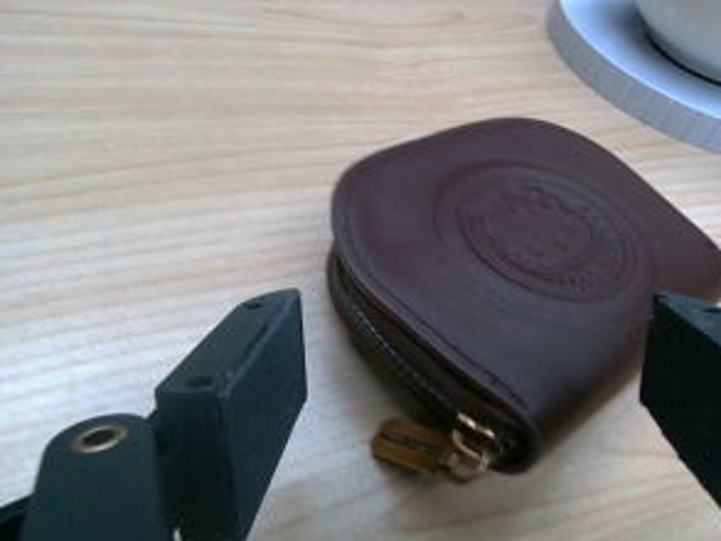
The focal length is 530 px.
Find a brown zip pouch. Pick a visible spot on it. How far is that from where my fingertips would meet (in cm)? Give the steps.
Where the fingertips would meet: pixel (472, 326), depth ≈ 11.2 cm
Brown zip pouch: pixel (513, 244), depth ≈ 13.5 cm
Forward = object depth - fingertip depth = 13.5 - 11.2 = 2.3 cm
Right of the fingertips ≈ 1.3 cm
Down from the fingertips ≈ -1.9 cm
Straight-line distance = √(forward² + right² + down²) = √(2.3² + 1.3² + (-1.9)²) = 3.3 cm
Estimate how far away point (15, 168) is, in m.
0.156
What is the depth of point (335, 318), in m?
0.147
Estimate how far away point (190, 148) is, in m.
0.175
